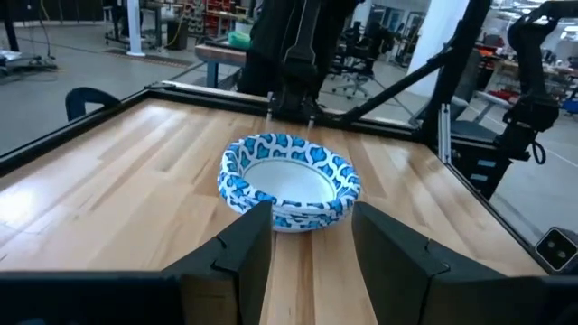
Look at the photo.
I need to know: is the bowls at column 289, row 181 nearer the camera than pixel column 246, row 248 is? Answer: No
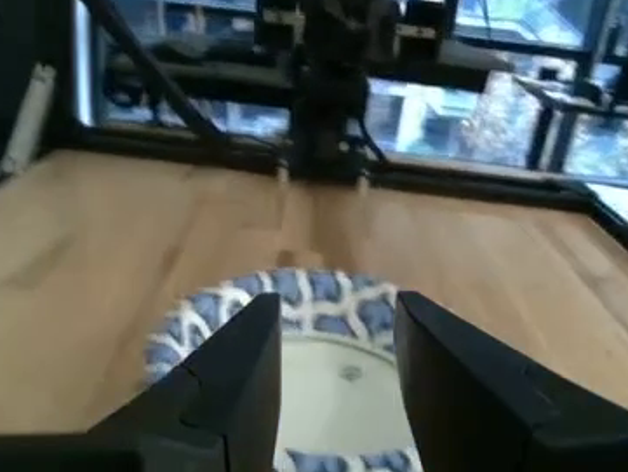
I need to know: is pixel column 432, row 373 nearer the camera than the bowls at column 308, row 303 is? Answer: Yes
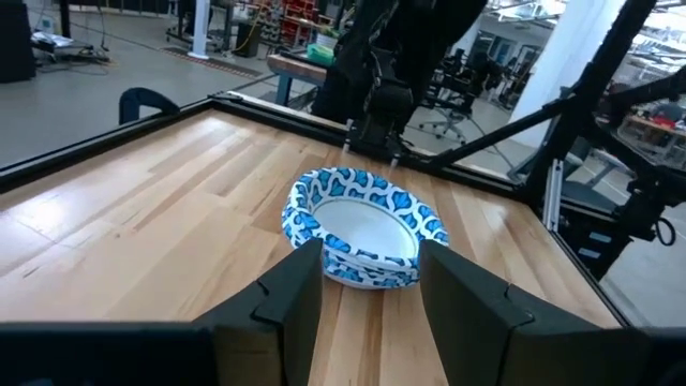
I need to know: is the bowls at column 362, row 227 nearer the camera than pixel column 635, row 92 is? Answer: Yes
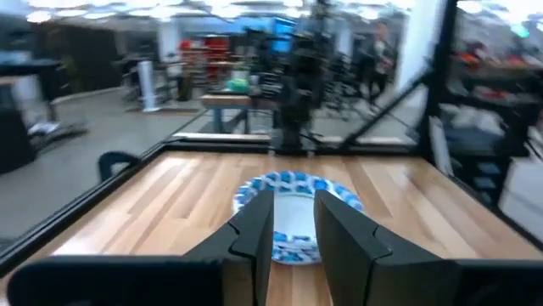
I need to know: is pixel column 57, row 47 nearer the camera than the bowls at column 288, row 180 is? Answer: No
